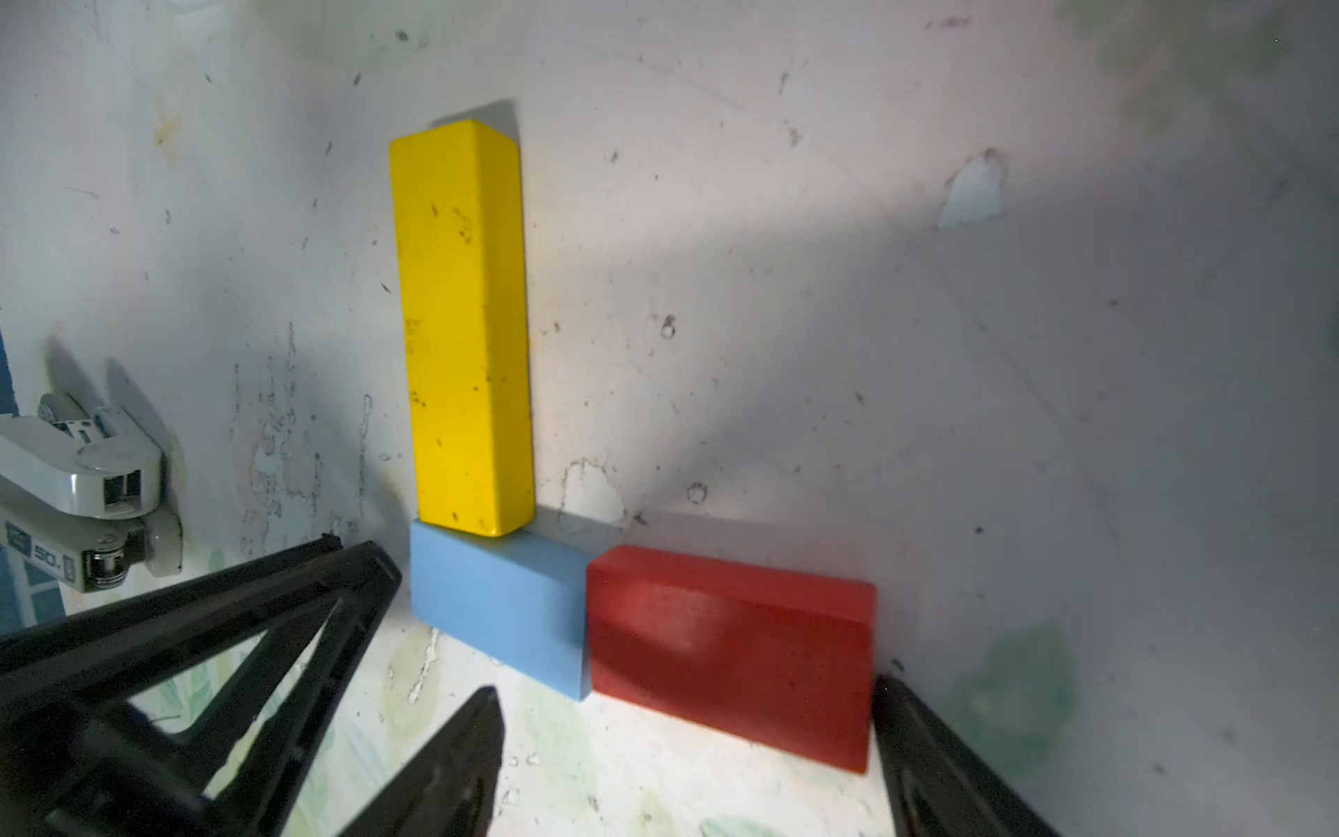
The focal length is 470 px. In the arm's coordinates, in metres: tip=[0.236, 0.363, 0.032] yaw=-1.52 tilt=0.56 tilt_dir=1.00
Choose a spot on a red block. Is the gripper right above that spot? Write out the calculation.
Red block: pixel (736, 646)
Spot straight below the gripper: (679, 692)
Gap right in the picture ≈ 0.012 m
Gap up in the picture ≈ 0.012 m
Picture right, in the arm's axes = (cos(yaw), sin(yaw)) = (cos(-1.52), sin(-1.52)) = (0.051, -0.999)
Picture up, in the arm's axes = (-sin(yaw), cos(yaw)) = (0.999, 0.051)
Move = gap right * picture right + gap up * picture up = 0.012 * (0.051, -0.999) + 0.012 * (0.999, 0.051) = (0.013, -0.011) m
Target = tip + move = (0.236, 0.363) + (0.013, -0.011) = (0.249, 0.352) m
Distance to move = sqrt(0.013^2 + (-0.011)^2) = 0.017 m
Lined up (within 0.02 m)? 0.017 < 0.02, so yes
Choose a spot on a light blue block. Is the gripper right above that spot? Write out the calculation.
Light blue block: pixel (499, 591)
Spot straight below the gripper: (679, 692)
Gap right in the picture ≈ -0.050 m
Gap up in the picture ≈ 0.010 m
Picture right, in the arm's axes = (cos(yaw), sin(yaw)) = (cos(-1.52), sin(-1.52)) = (0.051, -0.999)
Picture up, in the arm's axes = (-sin(yaw), cos(yaw)) = (0.999, 0.051)
Move = gap right * picture right + gap up * picture up = -0.050 * (0.051, -0.999) + 0.010 * (0.999, 0.051) = (0.007, 0.050) m
Target = tip + move = (0.236, 0.363) + (0.007, 0.050) = (0.243, 0.413) m
Distance to move = sqrt(0.007^2 + 0.050^2) = 0.050 m
Lined up (within 0.02 m)? 0.050 >= 0.02, so no
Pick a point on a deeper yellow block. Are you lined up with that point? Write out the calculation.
Deeper yellow block: pixel (457, 164)
Spot straight below the gripper: (679, 692)
Gap right in the picture ≈ -0.055 m
Gap up in the picture ≈ 0.103 m
Picture right, in the arm's axes = (cos(yaw), sin(yaw)) = (cos(-1.52), sin(-1.52)) = (0.051, -0.999)
Picture up, in the arm's axes = (-sin(yaw), cos(yaw)) = (0.999, 0.051)
Move = gap right * picture right + gap up * picture up = -0.055 * (0.051, -0.999) + 0.103 * (0.999, 0.051) = (0.100, 0.060) m
Target = tip + move = (0.236, 0.363) + (0.100, 0.060) = (0.336, 0.423) m
Distance to move = sqrt(0.100^2 + 0.060^2) = 0.117 m
Lined up (within 0.02 m)? 0.117 >= 0.02, so no
